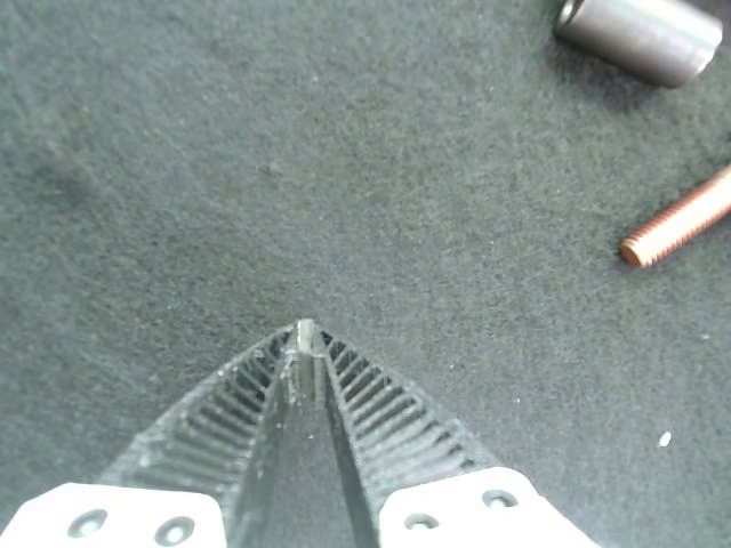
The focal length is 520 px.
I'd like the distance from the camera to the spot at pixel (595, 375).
0.132 metres
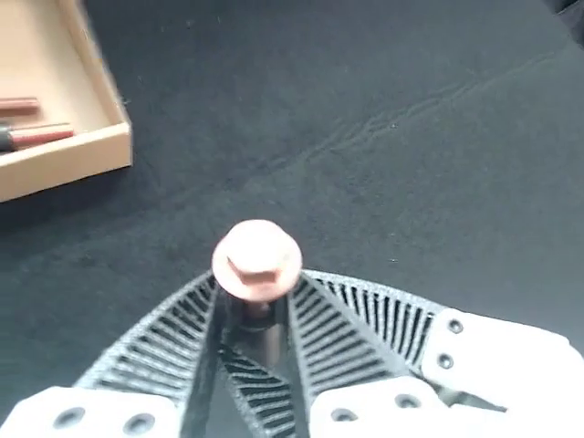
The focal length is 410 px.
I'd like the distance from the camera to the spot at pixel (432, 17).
0.364 metres
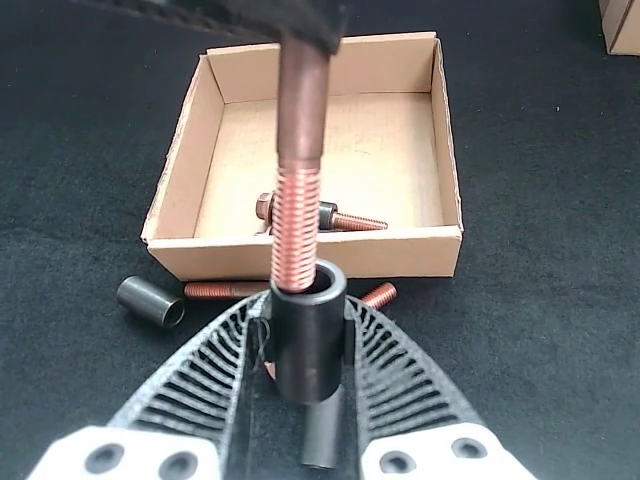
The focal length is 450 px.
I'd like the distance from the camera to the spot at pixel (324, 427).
0.207 metres
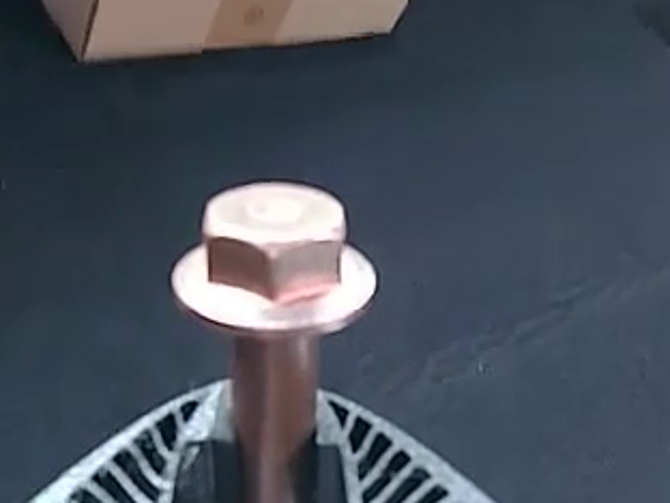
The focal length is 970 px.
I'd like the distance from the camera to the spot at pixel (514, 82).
0.583 metres
